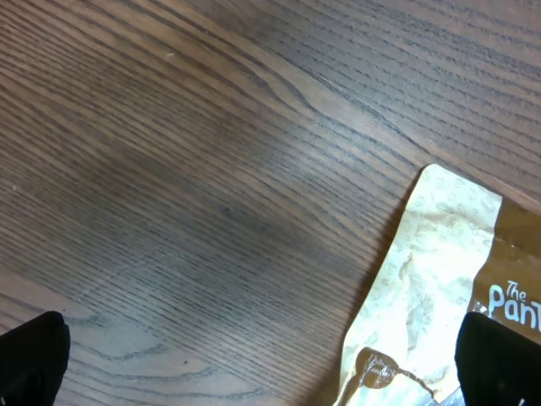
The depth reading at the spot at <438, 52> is 17.7 cm.
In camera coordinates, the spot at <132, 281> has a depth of 19.4 cm.
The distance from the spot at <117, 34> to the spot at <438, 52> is 15.3 cm.
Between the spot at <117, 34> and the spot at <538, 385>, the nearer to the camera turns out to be the spot at <538, 385>.
